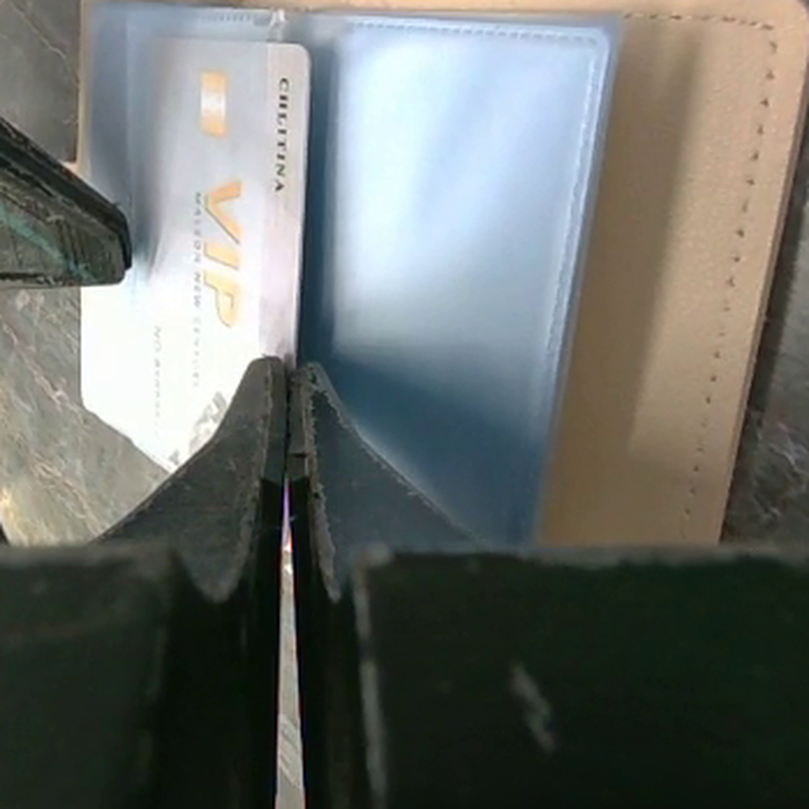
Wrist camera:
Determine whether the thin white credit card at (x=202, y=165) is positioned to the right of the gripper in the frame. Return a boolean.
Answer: false
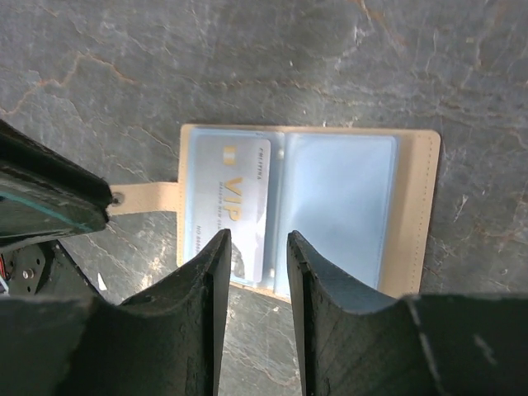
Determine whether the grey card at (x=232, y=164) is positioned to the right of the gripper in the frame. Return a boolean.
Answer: false
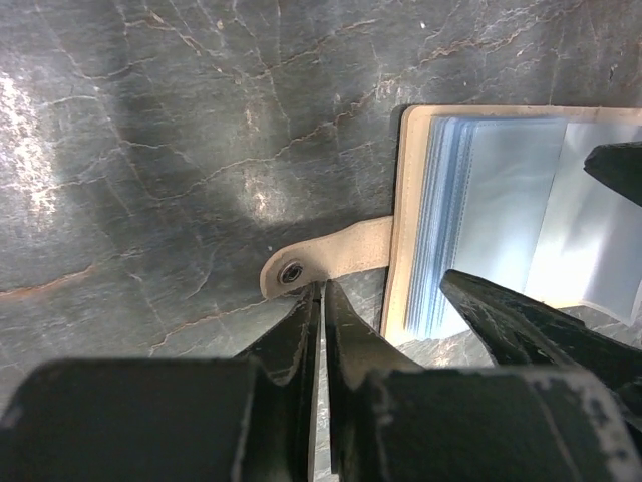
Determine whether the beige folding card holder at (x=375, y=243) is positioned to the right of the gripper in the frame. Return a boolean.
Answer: true
